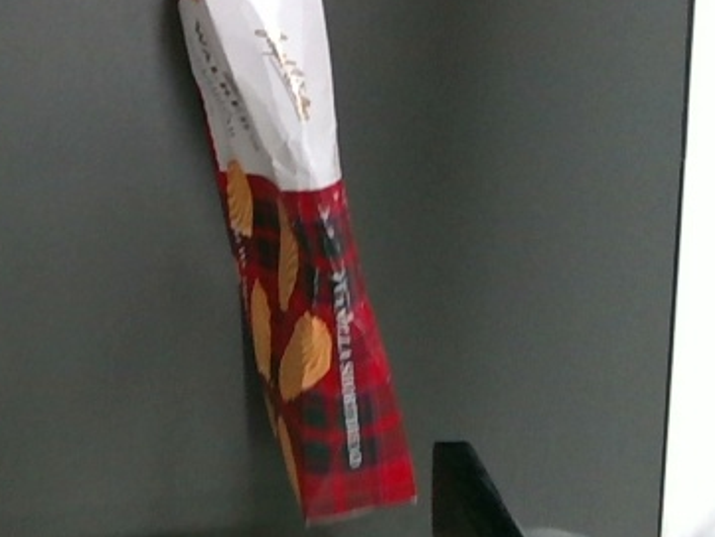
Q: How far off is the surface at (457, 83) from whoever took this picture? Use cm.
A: About 35.5 cm.
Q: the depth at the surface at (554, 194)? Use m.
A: About 0.377 m.
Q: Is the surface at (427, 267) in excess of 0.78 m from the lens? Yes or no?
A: No.
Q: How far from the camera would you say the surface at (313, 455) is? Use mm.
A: About 270 mm.
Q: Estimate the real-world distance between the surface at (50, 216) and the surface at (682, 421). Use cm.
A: About 33.3 cm.
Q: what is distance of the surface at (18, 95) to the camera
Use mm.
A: About 313 mm.
